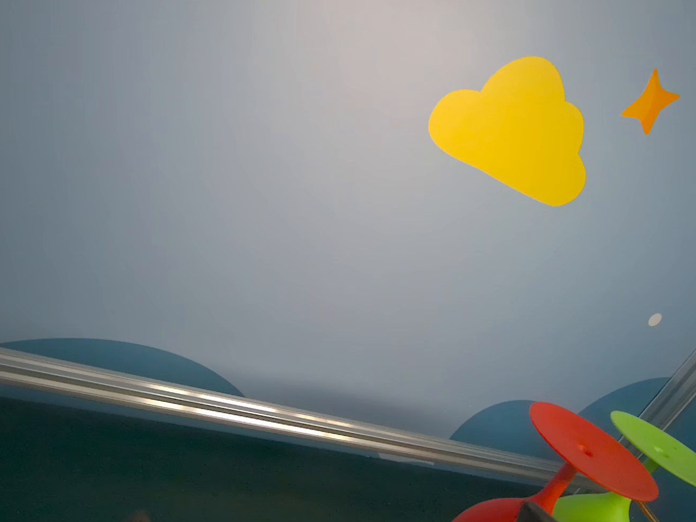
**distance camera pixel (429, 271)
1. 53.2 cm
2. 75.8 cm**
1

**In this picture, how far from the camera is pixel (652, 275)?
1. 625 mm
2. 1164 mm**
1

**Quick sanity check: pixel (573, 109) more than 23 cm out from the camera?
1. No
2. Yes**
2

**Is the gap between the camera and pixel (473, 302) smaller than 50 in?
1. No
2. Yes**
2

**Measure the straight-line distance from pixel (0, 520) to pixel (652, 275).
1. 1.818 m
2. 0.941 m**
2

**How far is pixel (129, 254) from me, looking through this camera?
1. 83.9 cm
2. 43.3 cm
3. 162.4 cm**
2

